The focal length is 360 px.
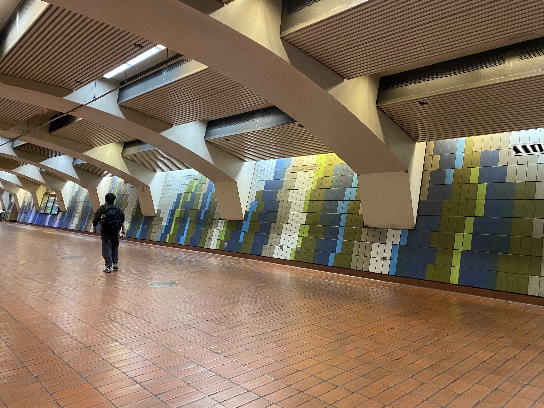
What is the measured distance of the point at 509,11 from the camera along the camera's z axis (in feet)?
13.2

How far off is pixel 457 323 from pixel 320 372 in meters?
2.63

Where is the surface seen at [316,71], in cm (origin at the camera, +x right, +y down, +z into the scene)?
(69, -204, 559)

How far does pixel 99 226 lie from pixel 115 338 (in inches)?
788

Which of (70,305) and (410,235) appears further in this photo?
(410,235)

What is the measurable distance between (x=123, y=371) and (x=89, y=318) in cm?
158

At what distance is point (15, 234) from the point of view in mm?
15180

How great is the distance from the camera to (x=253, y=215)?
11570 mm

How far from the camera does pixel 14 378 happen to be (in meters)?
2.57

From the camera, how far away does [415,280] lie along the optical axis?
7656mm

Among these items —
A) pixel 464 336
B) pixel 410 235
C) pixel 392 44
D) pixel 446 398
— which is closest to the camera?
pixel 446 398

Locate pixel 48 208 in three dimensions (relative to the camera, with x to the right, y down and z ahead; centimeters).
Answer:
(-1570, 29, 2544)

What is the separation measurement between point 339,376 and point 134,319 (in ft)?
8.05

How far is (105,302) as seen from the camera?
4.77 meters

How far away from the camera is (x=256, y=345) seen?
3.48m

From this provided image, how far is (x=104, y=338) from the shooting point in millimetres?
3465

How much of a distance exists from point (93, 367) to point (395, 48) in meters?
5.09

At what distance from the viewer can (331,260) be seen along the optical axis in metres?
9.16

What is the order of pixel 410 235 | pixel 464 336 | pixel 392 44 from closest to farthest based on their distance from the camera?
pixel 464 336 → pixel 392 44 → pixel 410 235

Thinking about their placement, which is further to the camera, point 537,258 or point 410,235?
point 410,235

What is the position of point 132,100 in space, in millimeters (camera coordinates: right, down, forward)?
(-3286, -2448, 8562)

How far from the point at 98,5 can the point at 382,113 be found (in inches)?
196

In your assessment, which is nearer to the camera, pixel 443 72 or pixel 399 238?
pixel 443 72
